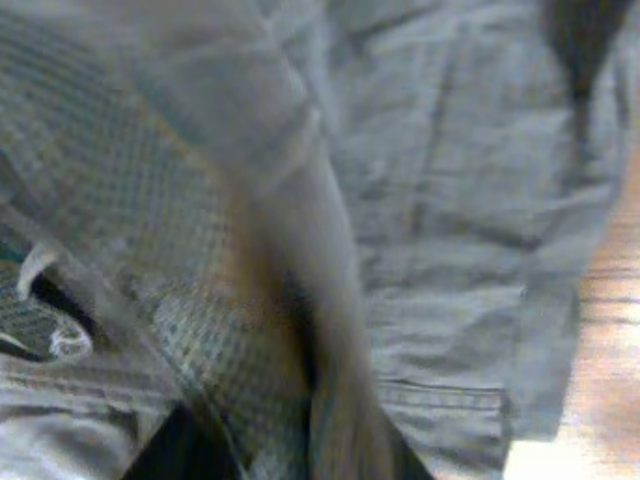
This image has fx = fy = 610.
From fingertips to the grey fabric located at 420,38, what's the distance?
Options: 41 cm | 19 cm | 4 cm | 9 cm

19 cm

